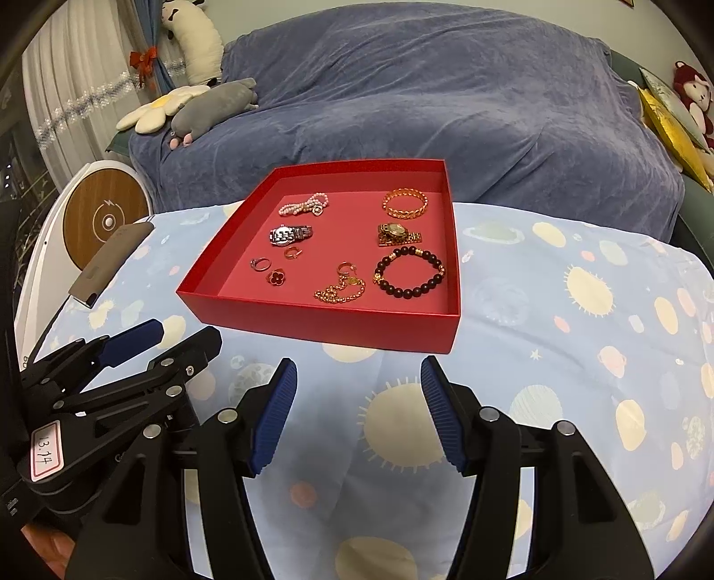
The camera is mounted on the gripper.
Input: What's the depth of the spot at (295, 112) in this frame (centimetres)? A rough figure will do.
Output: Around 82 cm
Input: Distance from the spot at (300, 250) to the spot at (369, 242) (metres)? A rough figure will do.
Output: Around 0.08 m
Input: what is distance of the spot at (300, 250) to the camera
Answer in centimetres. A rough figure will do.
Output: Around 30 cm
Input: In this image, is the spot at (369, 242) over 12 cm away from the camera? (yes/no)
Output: Yes
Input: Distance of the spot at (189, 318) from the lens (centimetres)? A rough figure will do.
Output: Around 26 cm
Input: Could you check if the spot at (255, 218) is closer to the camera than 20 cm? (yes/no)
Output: No
